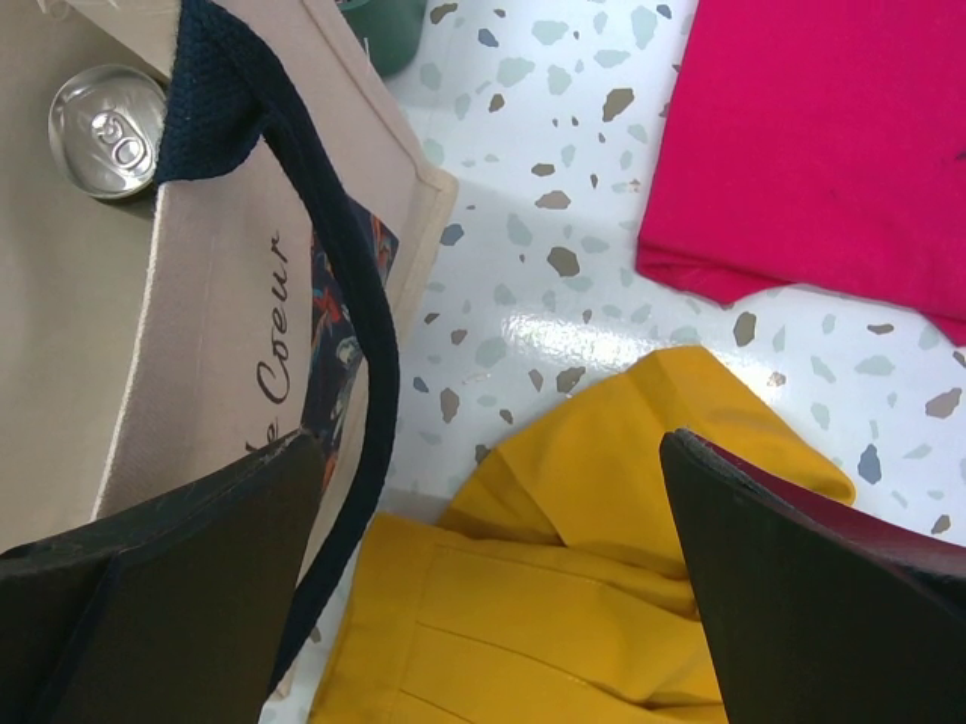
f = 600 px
Straight-line range from the fingertips to the mustard-yellow cloth at (541, 607): 18.5 cm.
